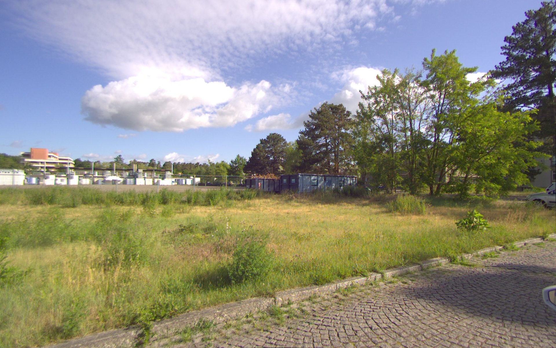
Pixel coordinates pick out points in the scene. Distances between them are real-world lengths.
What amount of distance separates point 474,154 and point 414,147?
323 cm

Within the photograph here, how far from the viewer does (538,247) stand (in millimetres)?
6696

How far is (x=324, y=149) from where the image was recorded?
195 feet

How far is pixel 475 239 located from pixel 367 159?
45.5 ft

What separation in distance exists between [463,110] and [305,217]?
42.2ft

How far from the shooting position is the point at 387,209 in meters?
13.4

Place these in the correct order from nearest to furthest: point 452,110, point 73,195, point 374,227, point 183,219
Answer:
point 374,227, point 183,219, point 73,195, point 452,110

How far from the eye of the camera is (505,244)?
7.07 metres

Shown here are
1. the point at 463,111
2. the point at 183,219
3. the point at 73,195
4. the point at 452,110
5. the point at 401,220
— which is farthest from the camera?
the point at 452,110

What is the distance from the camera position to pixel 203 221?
30.4 ft

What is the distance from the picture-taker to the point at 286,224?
9.43m

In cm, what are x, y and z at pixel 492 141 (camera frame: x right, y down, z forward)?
(1314, -208, 1763)

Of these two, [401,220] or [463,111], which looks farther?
[463,111]

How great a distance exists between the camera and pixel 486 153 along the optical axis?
19400 millimetres

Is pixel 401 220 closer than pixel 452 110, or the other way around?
pixel 401 220

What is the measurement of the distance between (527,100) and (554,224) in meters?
27.4

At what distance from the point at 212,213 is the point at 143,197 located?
632 centimetres

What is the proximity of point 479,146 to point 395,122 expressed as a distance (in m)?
6.50

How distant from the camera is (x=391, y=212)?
12495mm

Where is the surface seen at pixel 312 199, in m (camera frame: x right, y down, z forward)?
(2.02, 1.38, 17.86)

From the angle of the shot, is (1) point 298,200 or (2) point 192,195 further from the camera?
(1) point 298,200

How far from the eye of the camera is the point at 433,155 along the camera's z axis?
65.1ft

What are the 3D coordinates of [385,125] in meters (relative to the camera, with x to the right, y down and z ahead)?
(8.68, -3.99, 23.42)
